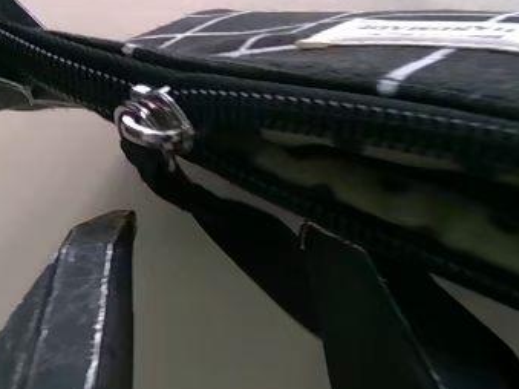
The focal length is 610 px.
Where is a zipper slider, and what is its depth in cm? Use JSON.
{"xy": [152, 120], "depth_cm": 8.5}
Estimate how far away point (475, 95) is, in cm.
6.4
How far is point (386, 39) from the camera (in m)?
0.088
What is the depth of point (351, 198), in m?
0.076
